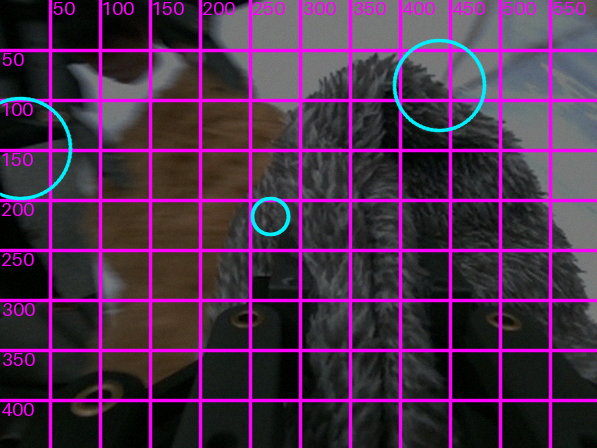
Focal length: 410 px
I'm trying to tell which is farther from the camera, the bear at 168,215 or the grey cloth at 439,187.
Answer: bear
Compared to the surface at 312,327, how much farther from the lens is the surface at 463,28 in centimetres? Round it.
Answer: 34
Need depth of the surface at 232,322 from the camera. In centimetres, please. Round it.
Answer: 7
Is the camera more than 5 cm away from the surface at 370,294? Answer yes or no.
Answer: Yes
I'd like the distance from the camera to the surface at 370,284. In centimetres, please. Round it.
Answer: 8
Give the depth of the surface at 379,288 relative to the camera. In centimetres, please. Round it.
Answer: 8
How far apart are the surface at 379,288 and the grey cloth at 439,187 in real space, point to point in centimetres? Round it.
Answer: 4
